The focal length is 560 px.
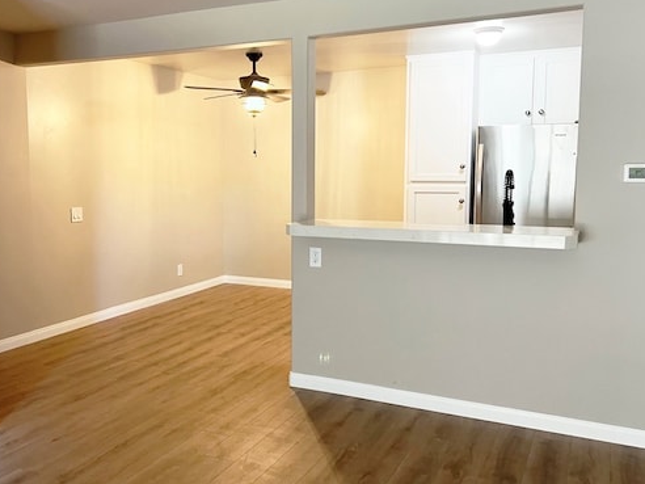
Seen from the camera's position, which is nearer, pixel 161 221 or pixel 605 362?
pixel 605 362

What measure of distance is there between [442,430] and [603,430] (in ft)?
2.59

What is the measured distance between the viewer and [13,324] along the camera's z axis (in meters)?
4.33

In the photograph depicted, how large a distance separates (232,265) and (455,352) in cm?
428

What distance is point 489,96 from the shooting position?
5.03m

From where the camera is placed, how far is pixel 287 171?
6.62 metres

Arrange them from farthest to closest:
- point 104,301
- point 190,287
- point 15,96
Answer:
1. point 190,287
2. point 104,301
3. point 15,96

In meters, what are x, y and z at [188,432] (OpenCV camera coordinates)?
(-0.71, 1.01, 2.96)

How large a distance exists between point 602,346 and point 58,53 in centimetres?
395

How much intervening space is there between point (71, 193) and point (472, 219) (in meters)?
3.53

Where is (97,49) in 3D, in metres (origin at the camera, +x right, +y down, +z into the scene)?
(-1.55, -1.33, 3.79)

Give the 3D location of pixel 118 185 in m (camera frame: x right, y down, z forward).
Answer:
(-1.97, -0.54, 5.32)

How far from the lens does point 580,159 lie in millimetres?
2844

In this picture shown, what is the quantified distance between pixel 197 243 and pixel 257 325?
1.86 m

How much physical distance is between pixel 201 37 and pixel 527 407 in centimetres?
290

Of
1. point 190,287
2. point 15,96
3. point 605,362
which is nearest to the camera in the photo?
point 605,362

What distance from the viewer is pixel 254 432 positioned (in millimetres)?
2974

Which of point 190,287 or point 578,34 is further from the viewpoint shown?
point 190,287

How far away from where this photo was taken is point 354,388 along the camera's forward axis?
3475 mm

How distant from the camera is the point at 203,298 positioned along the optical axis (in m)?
6.19

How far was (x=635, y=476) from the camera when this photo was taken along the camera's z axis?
259cm

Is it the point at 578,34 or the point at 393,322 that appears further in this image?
the point at 578,34

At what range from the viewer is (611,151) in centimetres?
279
